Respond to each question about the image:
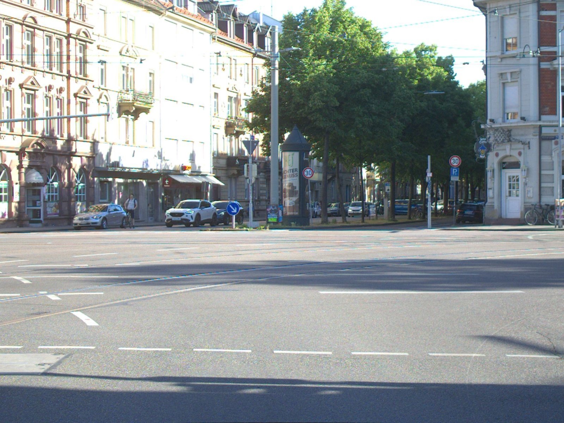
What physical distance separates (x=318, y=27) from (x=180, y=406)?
61.1 m

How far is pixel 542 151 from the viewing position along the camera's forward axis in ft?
189

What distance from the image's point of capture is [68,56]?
7216 centimetres

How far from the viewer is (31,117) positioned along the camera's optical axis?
2674 inches

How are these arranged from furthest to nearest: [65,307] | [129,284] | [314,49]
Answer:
[314,49] > [129,284] > [65,307]

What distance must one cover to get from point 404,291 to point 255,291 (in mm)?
2153

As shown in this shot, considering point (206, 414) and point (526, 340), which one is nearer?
point (206, 414)

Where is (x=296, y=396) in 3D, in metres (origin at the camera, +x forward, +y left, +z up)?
(8.65, -0.10, -1.32)

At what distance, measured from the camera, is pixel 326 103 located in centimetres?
6602

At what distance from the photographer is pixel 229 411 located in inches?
322

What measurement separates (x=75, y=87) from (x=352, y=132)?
17.1 m

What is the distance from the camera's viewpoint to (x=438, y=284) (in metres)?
18.6

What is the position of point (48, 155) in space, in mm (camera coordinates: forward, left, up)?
(69040, 13368, 3172)

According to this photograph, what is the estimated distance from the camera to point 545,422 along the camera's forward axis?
26.1 ft

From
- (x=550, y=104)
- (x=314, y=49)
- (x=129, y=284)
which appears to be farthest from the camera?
(x=314, y=49)

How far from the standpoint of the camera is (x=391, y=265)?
886 inches

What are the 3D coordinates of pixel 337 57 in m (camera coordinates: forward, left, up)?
(67.75, -3.12, 8.59)

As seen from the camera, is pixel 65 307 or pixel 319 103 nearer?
pixel 65 307

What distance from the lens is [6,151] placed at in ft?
213

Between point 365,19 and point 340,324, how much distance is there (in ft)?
189

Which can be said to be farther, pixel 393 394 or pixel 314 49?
pixel 314 49

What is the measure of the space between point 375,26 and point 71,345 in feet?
200

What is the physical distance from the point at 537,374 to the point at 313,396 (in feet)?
7.80
